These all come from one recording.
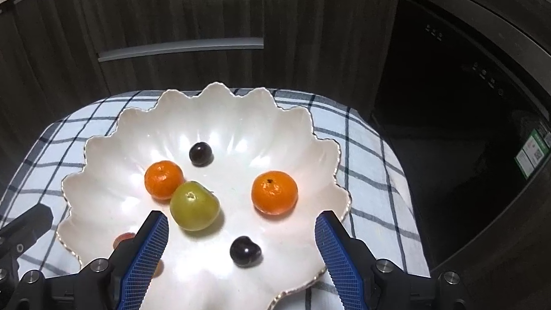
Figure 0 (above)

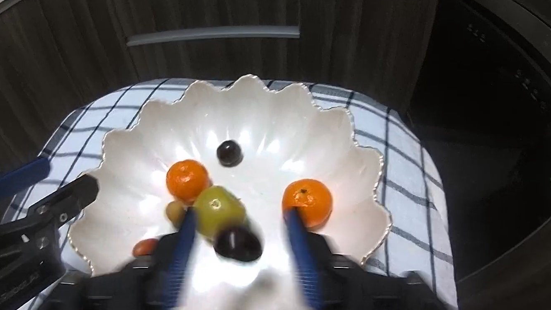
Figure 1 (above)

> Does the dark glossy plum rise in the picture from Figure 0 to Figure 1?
yes
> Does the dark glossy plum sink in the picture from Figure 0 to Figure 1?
no
